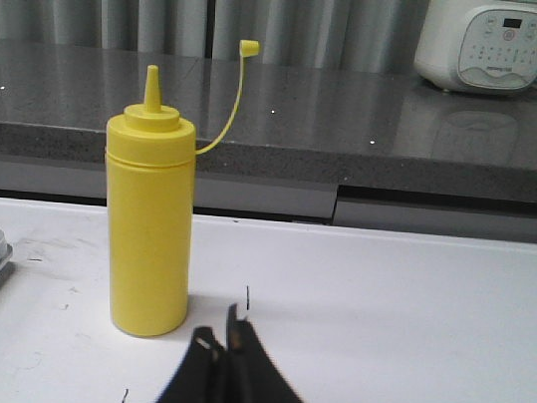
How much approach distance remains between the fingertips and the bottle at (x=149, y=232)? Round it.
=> 22 cm.
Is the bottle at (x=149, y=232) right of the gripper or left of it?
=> Left.
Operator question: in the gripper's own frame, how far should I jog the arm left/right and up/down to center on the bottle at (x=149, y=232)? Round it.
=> Left: 5 cm / down: 5 cm.
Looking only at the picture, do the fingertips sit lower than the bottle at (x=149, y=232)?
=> Yes.
